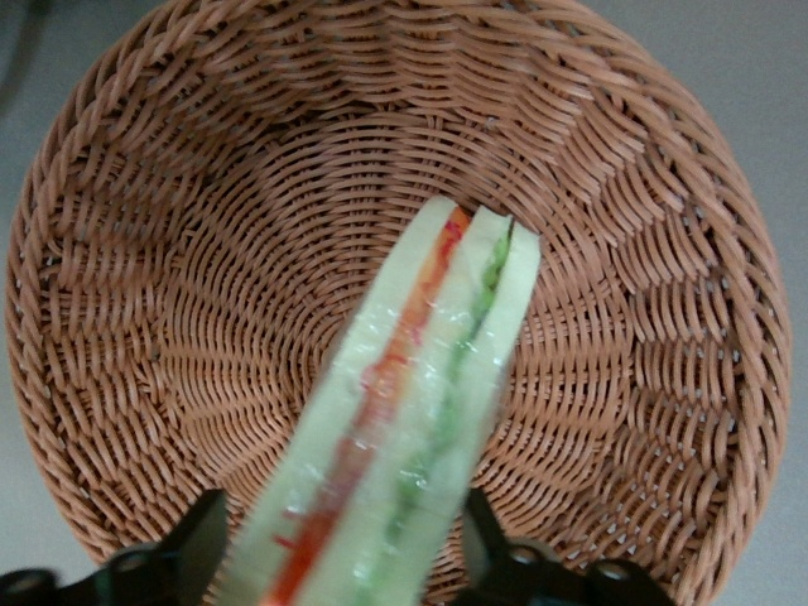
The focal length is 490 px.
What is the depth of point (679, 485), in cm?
17.9
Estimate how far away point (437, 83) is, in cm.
18.7
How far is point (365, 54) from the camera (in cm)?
18.2
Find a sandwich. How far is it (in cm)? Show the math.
Pixel: (417, 378)
Edge pixels: (315, 389), (476, 462)
Span in pixels = sqrt((476 - 315)^2 + (462 - 389)^2) = 177 px
Physical span ≈ 6.5 cm
Depth = focal length * physical span / span in pixels = 490 * 6.5 / 177 = 18.0 cm
